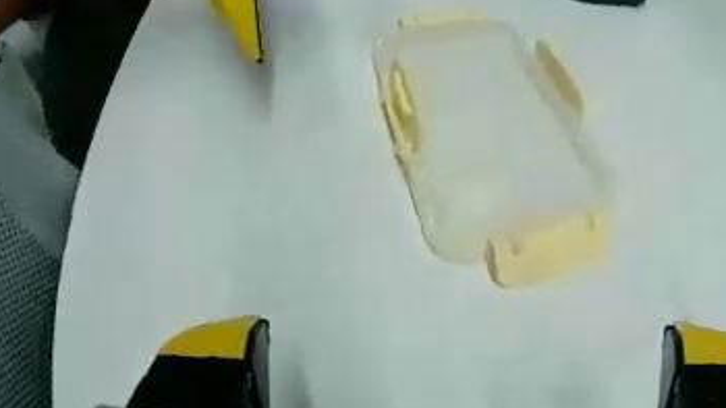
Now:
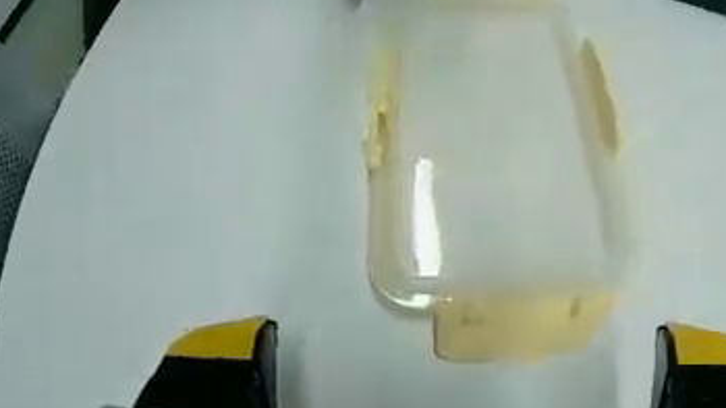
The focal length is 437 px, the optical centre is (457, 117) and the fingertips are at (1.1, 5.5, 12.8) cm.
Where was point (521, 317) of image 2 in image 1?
[553, 240]
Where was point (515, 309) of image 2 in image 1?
[547, 234]
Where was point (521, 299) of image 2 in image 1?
[548, 226]
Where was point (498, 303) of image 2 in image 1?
[532, 233]
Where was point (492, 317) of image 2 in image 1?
[532, 245]
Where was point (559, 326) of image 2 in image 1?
[582, 239]
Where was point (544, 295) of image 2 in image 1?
[563, 219]
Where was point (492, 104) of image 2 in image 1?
[480, 100]
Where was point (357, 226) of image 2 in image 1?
[405, 204]
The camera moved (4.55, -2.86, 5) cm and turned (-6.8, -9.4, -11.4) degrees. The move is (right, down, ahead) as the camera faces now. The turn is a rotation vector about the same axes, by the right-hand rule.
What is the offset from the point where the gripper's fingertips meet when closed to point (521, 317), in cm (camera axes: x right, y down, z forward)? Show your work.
In image 1: (553, 240)
Lens distortion: too large to triangulate
Depth ≈ 14.6 cm
Right of the camera ≈ 2.3 cm
Down from the camera ≈ 7.3 cm
From the fingertips = (right, down, depth) − fingertips = (2.3, 7.3, 14.6) − (1.1, 5.5, 12.8) = (1.2, 1.8, 1.8) cm
Between the fingers? no
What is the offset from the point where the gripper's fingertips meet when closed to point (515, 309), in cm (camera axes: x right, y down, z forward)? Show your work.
In image 1: (547, 234)
Lens distortion: too large to triangulate
Depth ≈ 14.6 cm
Right of the camera ≈ 2.1 cm
Down from the camera ≈ 6.9 cm
From the fingertips = (right, down, depth) − fingertips = (2.1, 6.9, 14.6) − (1.1, 5.5, 12.8) = (1.0, 1.4, 1.8) cm
Between the fingers? no
